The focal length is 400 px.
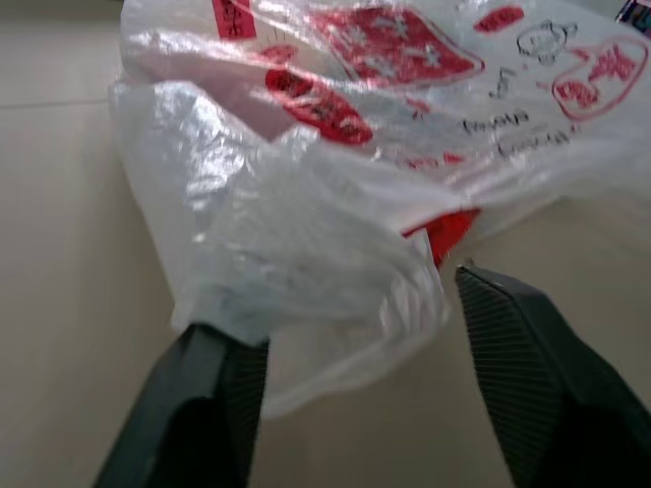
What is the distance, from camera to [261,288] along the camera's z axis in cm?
7.6

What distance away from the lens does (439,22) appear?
23.8 cm

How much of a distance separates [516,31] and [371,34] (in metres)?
0.093

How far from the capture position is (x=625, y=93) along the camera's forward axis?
0.722 ft

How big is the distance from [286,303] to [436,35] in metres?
0.218

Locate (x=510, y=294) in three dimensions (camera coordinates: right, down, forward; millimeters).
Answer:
(35, 9, 76)

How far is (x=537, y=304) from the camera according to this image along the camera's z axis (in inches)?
2.85

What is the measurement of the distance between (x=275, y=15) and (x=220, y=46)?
4.2 centimetres

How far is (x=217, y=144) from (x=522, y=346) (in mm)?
102

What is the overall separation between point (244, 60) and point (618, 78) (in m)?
0.206

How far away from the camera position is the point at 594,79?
22.5 cm

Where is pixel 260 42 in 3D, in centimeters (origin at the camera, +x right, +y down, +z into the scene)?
(-3.1, -9.9, 19.3)

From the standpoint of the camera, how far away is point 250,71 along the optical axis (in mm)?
182

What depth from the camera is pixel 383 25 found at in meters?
0.226

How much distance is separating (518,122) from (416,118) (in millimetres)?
61

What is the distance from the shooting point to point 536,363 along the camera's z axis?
0.065 metres

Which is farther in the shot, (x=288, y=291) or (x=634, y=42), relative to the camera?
(x=634, y=42)

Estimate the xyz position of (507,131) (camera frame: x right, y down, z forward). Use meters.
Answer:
(0.093, -0.059, 0.205)

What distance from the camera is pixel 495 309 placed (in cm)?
8.0

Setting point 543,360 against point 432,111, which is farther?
point 432,111

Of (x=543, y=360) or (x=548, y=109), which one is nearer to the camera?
(x=543, y=360)
